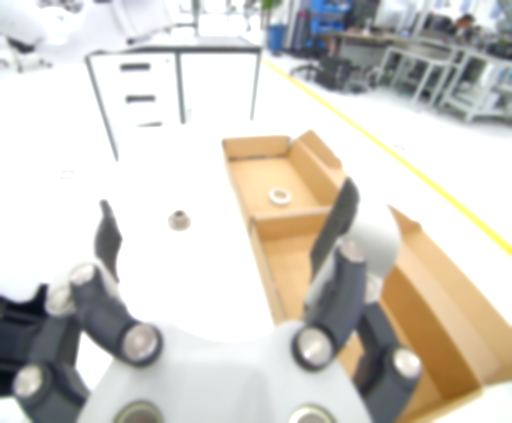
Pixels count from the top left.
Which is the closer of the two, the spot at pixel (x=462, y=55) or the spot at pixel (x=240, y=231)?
The spot at pixel (x=240, y=231)
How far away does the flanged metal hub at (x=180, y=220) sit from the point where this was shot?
0.478 m
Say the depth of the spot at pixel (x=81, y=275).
0.071 m
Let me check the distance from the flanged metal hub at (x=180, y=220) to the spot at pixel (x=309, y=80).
4.119 m
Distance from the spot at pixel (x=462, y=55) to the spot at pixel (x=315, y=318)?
4.771 m
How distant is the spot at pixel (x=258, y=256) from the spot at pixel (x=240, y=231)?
0.090 m
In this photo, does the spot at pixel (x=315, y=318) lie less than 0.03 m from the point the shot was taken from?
No
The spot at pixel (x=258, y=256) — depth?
0.435 m
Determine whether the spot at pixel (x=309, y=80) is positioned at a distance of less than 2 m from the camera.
No
